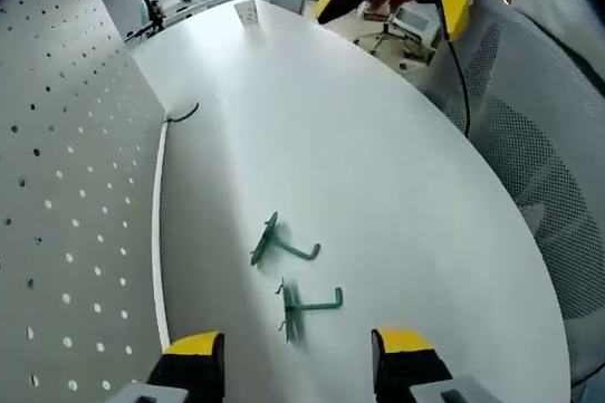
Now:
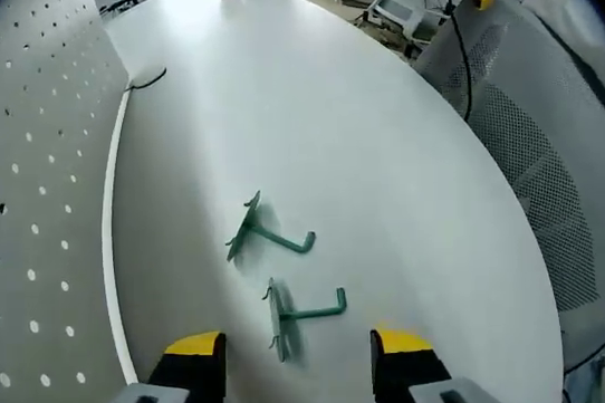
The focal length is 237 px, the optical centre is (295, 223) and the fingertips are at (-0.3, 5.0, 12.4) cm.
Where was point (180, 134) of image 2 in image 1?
[214, 164]
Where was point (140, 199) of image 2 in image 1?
[182, 221]
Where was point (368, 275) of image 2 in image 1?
[370, 277]
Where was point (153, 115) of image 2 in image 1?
[190, 147]
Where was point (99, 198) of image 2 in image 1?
[148, 222]
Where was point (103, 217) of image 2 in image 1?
[152, 242]
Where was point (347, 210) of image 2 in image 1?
[349, 225]
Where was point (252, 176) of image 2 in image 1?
[273, 195]
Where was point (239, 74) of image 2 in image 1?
[262, 105]
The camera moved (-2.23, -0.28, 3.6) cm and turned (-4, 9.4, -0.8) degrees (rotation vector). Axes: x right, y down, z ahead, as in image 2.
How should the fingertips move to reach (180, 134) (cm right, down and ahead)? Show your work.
Match in image 1: (214, 164)
Lens distortion: too large to triangulate
Estimated depth ≈ 18.0 cm
Right of the camera ≈ -10.2 cm
Down from the camera ≈ -7.8 cm
Offset = (right, down, depth) − fingertips = (-10.2, -7.8, 18.0) − (-0.3, 5.0, 12.4) = (-9.9, -12.8, 5.6) cm
Between the fingers? no
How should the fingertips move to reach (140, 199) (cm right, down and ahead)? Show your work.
Match in image 1: (182, 221)
Lens distortion: too large to triangulate
Estimated depth ≈ 15.5 cm
Right of the camera ≈ -12.2 cm
Down from the camera ≈ -1.9 cm
Offset = (right, down, depth) − fingertips = (-12.2, -1.9, 15.5) − (-0.3, 5.0, 12.4) = (-11.9, -6.9, 3.1) cm
Between the fingers? no
